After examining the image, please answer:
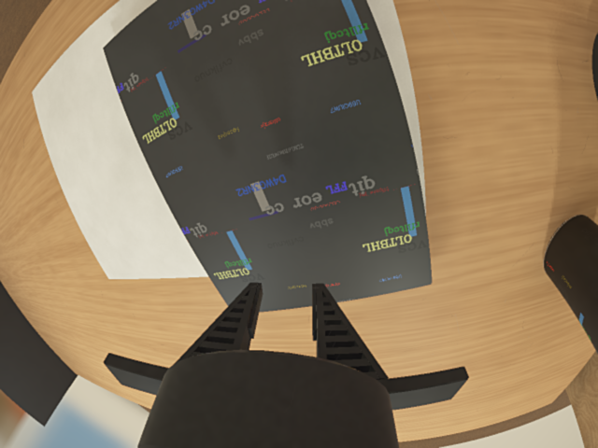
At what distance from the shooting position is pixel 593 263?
0.326 feet

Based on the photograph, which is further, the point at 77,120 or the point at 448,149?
the point at 77,120

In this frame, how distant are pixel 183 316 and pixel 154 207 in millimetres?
139

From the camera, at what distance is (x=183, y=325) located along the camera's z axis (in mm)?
280

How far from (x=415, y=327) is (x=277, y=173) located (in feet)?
0.617

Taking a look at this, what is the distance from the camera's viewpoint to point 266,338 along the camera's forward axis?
26.0 centimetres

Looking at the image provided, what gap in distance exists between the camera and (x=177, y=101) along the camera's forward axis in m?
0.134

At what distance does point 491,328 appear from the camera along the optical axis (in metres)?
0.208

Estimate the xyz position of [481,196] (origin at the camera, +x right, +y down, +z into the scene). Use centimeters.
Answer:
(12.5, -1.9, 15.2)

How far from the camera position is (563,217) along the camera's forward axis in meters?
0.141

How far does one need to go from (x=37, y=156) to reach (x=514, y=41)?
1.514 feet

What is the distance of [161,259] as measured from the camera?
230mm

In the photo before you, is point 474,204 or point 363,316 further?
point 363,316

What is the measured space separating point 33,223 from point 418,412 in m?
0.673

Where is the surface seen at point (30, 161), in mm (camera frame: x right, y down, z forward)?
(-345, -80, 209)

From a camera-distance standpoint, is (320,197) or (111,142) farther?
(111,142)

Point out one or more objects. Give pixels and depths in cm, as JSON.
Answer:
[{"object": "book", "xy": [277, 145], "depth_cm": 13.9}]

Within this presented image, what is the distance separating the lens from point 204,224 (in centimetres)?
17.4
